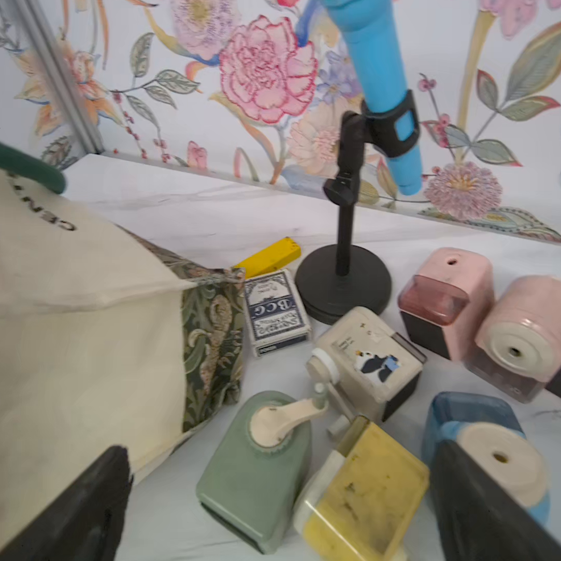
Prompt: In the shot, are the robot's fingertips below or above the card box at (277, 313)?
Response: below

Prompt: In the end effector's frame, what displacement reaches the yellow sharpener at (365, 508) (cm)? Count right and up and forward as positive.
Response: (6, -13, 7)

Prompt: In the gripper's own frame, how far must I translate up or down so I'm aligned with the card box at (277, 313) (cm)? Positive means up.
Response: -11

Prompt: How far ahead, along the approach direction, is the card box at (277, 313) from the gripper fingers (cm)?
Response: 25

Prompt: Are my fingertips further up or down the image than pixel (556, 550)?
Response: up

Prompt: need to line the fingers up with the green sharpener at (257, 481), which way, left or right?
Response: left

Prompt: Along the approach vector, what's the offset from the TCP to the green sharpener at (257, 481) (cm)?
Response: 8

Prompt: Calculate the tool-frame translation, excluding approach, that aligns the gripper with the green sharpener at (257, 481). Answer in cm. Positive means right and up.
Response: (-1, -12)

